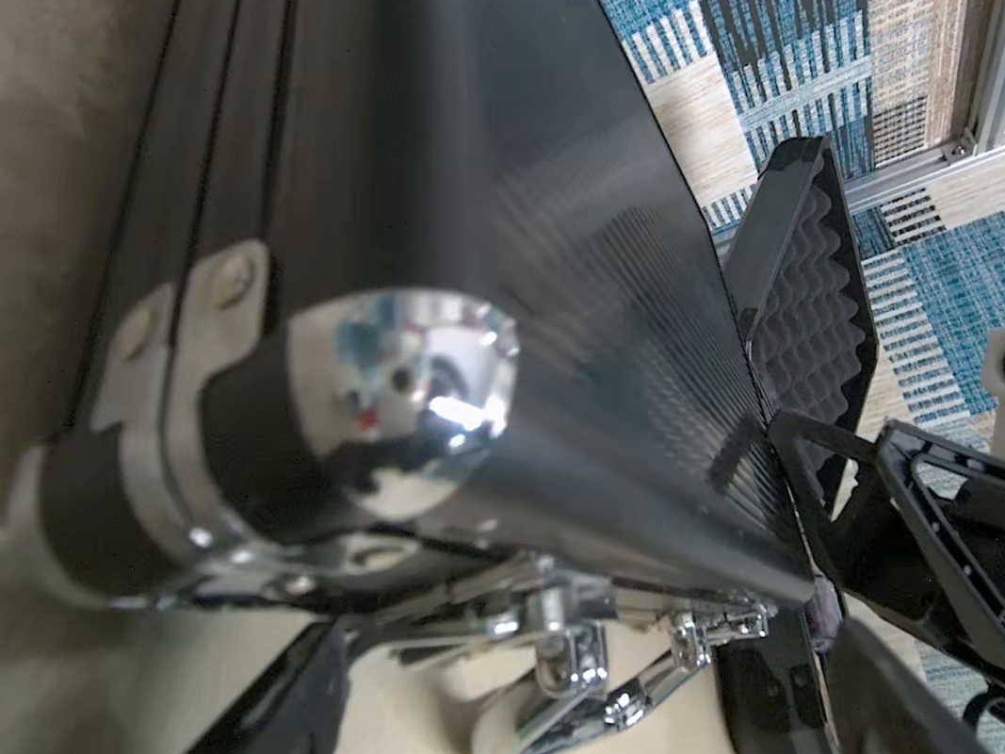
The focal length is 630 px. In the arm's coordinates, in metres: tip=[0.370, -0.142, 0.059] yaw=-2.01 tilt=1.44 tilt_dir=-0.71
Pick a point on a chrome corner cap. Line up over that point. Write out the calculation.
Chrome corner cap: at (401, 361)
Where the gripper would land: (517, 659)
Gap right in the picture ≈ -0.061 m
Gap up in the picture ≈ 0.002 m
Picture right, in the arm's axes = (cos(yaw), sin(yaw)) = (cos(-2.01), sin(-2.01)) = (-0.425, -0.905)
Picture up, in the arm's axes = (-sin(yaw), cos(yaw)) = (0.905, -0.425)
Move = gap right · picture right + gap up · picture up = -0.061 · (-0.425, -0.905) + 0.002 · (0.905, -0.425) = (0.028, 0.054) m
New position = tip + move = (0.370, -0.142) + (0.028, 0.054) = (0.398, -0.088) m
Length of the move = √(0.028² + 0.054²) = 0.061 m
Already lined up (within 0.02 m)? 0.061 ≥ 0.02, so no
